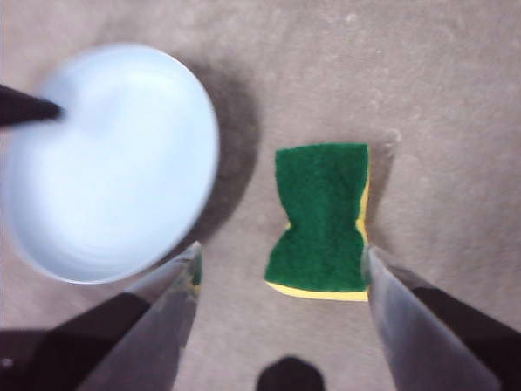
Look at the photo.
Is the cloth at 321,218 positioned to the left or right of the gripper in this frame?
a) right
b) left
a

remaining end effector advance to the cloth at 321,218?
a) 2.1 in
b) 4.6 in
b

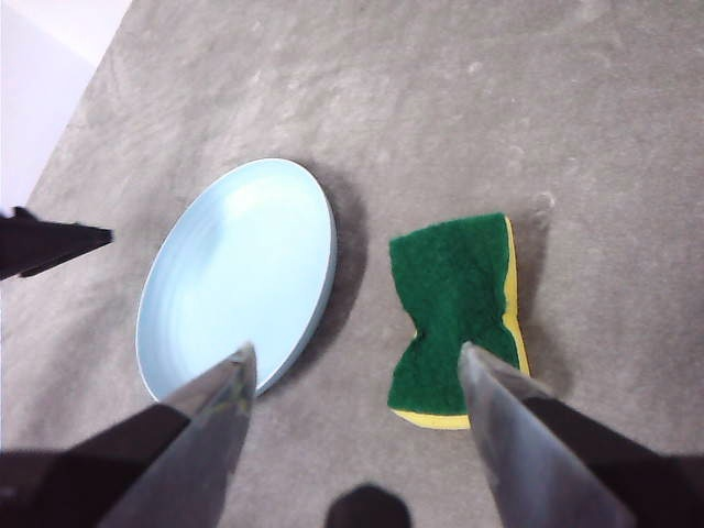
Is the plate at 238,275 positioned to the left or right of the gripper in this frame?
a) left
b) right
a

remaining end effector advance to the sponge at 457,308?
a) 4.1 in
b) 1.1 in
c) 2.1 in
a

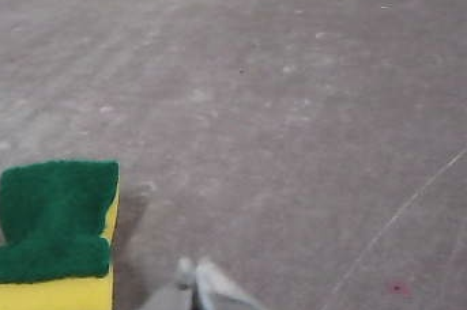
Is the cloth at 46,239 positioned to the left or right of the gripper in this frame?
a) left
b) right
a

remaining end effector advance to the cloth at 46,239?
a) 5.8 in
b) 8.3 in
a

